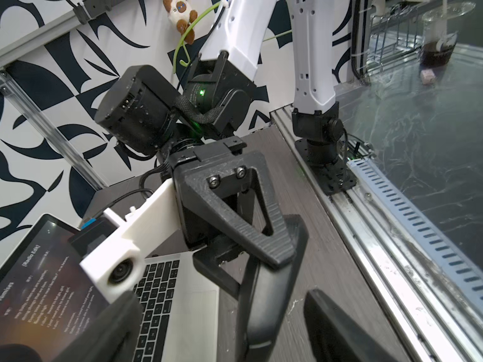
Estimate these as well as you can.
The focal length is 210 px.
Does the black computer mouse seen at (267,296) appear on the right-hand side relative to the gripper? Yes.
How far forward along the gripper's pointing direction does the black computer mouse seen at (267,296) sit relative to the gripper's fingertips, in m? 0.008 metres.
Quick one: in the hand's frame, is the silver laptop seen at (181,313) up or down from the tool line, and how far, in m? 0.277 metres down.
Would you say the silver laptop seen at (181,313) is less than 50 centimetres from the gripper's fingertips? Yes.
